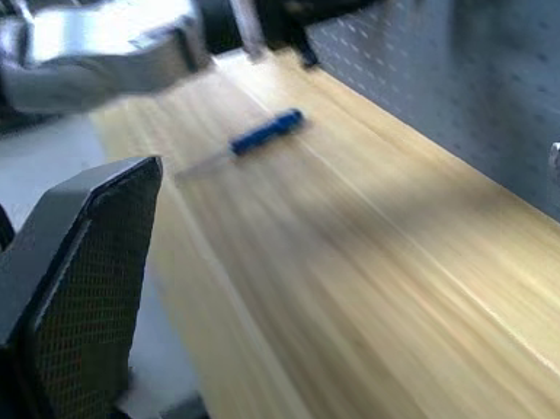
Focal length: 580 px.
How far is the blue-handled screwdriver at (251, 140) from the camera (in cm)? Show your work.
Physical size ≈ 15.1 cm
Endpoints: (178, 177), (302, 115)
Apparent size = √((302 − 178)² + (177 − 115)²) = 139 px
Distance = focal length × physical size / apparent size = 580 × 15.1 / 139 = 63.0 cm
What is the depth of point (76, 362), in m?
0.067
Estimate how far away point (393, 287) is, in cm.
41.4
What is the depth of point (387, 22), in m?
0.547
